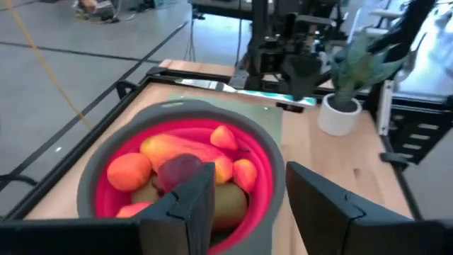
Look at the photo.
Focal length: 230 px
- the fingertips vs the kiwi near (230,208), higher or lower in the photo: Higher
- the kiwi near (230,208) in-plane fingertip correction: 0.8 cm to the left, 10.0 cm down
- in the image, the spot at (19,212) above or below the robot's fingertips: Below
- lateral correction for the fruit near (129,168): Left
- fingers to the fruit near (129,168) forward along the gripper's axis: 10.6 cm
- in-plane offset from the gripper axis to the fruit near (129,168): 11.0 cm to the left, 6.0 cm down
